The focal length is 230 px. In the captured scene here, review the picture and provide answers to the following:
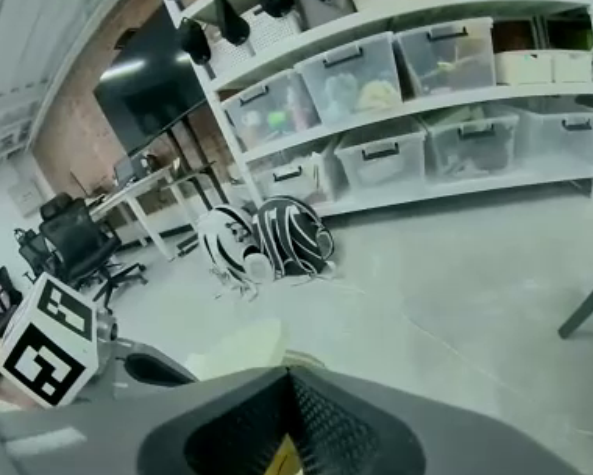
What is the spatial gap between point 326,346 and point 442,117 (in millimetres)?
1136

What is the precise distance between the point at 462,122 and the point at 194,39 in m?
1.276

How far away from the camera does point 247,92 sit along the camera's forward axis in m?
1.039

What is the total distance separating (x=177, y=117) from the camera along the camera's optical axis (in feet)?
4.758

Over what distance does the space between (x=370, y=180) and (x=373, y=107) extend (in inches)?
14.11

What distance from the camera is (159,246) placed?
6.392 feet

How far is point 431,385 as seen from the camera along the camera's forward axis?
52.9 centimetres

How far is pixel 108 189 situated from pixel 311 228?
322.7 centimetres

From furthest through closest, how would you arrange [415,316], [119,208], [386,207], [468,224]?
[119,208] > [386,207] > [468,224] > [415,316]

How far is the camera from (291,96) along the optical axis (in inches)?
40.33

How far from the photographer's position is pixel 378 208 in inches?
57.16

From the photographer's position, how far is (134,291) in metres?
1.735

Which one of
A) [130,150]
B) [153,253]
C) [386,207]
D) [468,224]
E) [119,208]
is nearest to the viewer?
[468,224]

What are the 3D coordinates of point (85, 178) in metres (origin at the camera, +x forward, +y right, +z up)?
(2.775, -3.145, 0.922)

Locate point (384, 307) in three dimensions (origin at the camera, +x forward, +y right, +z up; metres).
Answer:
(0.818, 0.326, -0.253)

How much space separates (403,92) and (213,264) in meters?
1.285

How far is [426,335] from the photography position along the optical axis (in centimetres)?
66.2

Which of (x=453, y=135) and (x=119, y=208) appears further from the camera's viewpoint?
(x=119, y=208)

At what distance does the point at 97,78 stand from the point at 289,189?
2.605 meters

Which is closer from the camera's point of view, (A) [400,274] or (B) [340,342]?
(B) [340,342]

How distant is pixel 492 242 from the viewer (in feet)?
2.817

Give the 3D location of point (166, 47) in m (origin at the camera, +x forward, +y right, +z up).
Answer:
(1.163, -0.812, 1.218)

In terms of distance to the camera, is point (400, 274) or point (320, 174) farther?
point (320, 174)
